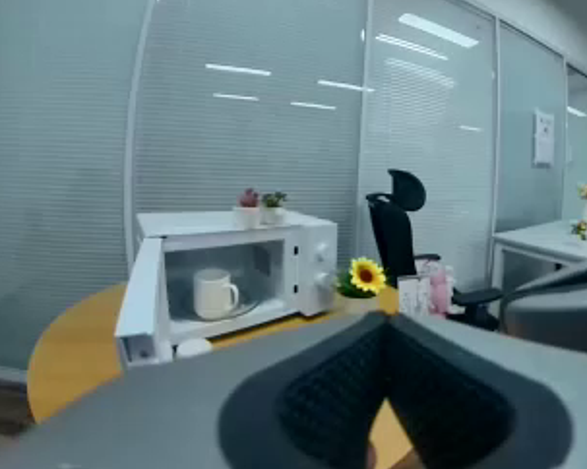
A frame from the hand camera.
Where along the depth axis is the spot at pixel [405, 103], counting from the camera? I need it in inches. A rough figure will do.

~57 in

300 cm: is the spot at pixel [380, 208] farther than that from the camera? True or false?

false

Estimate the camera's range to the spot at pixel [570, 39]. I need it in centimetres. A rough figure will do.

~171 cm

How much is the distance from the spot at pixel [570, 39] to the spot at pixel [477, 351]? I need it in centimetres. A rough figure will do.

~387 cm

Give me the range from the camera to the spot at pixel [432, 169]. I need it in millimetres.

~1574 mm

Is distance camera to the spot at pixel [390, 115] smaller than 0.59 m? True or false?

false

